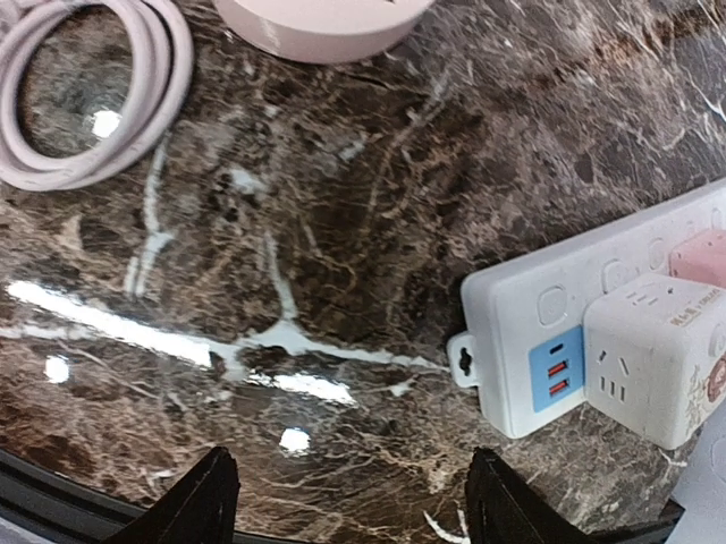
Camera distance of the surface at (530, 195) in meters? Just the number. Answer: 0.177
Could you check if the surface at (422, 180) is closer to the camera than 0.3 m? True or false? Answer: True
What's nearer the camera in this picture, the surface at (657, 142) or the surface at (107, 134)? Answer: surface at (107, 134)
